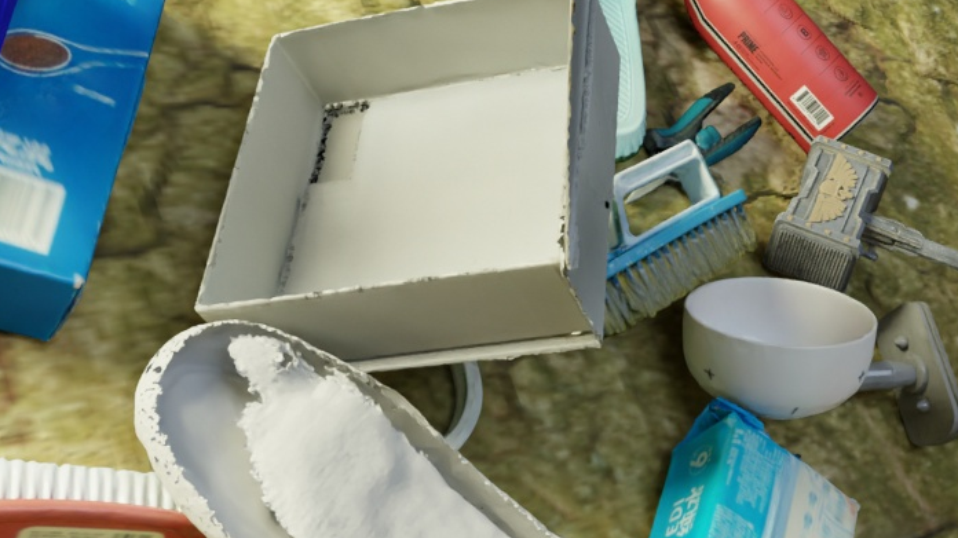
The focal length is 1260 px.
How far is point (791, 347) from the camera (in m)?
0.67
